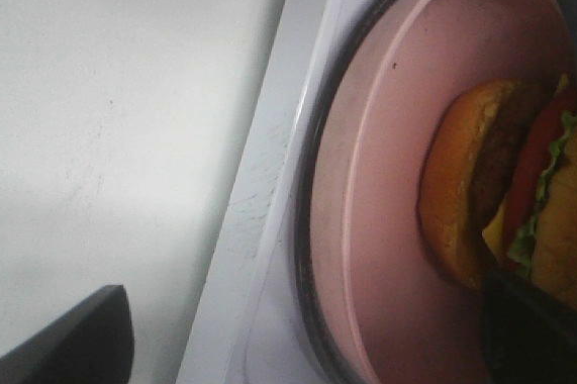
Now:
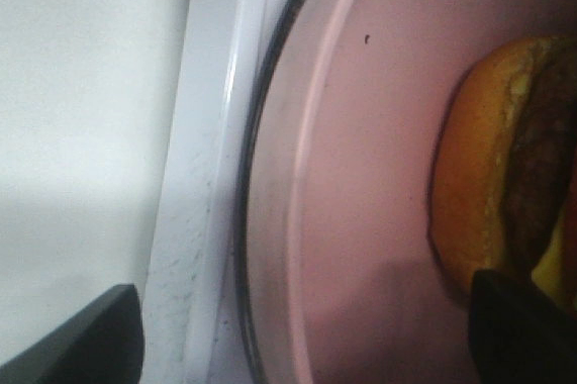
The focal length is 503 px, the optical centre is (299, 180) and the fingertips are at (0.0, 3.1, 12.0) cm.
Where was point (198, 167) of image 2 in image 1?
[277, 135]
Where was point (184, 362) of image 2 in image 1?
[256, 258]
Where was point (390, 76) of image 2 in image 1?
[405, 91]
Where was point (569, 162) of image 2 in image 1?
[514, 162]
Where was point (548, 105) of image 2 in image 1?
[507, 126]
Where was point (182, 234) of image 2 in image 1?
[260, 178]
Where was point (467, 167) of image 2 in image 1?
[449, 160]
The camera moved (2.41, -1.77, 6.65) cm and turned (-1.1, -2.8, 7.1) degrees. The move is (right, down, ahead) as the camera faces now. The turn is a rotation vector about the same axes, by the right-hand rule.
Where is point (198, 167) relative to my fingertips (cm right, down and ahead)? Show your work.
Same point in image 1: (277, 135)
Lens distortion: small
Without the rotation = (277, 135) rotated by (1.1, 2.8, -7.1) degrees = (296, 127)
Parallax in x = 296 − 198 = 98 px
Pixels from centre = 296 − 299 = -3 px
Depth = (focal length × move right − pixels from centre × move ahead) / parallax = (503 × 2.41 − (-3) × 6.65) / 98 = (1212.23 − (-19.95)) / 98 = 1232.18 / 98 = 12.6 cm
Right of the camera = (x − centre x) × depth / focal length = (198 − 299) × 12.6 / 503 = -2.5 cm
Down from the camera = (y − centre y) × depth / focal length = (167 − 180) × 12.6 / 503 = -0.3 cm
From the fingertips = (right, down, depth) − fingertips = (-2.5, -0.3, 12.6) − (0.0, 3.1, 12.0) = (-2.5, -3.4, 0.6) cm
Between the fingers? no
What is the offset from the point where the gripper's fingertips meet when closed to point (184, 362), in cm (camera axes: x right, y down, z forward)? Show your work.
Same point in image 1: (256, 258)
Lens distortion: small
Without the rotation = (256, 258) rotated by (1.1, 2.8, -7.1) degrees = (290, 251)
Parallax in y = 251 − 362 = -111 px
Pixels from centre = 251 − 180 = 71 px
Depth = (focal length × move down − pixels from centre × move ahead) / parallax = (503 × (-1.77) − 71 × 6.65) / (-111) = (-890.31 − 472.15) / (-111) = -1362.46 / (-111) = 12.3 cm
Right of the camera = (x − centre x) × depth / focal length = (184 − 299) × 12.3 / 503 = -2.8 cm
Down from the camera = (y − centre y) × depth / focal length = (362 − 180) × 12.3 / 503 = 4.5 cm
From the fingertips = (right, down, depth) − fingertips = (-2.8, 4.5, 12.3) − (0.0, 3.1, 12.0) = (-2.8, 1.4, 0.3) cm
Between the fingers? maybe
